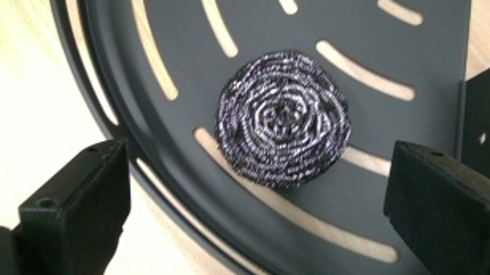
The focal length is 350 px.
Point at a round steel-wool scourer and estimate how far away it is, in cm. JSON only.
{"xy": [283, 124], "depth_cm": 14.1}
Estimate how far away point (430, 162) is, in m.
0.078
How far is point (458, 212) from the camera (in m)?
0.069
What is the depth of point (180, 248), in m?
0.180
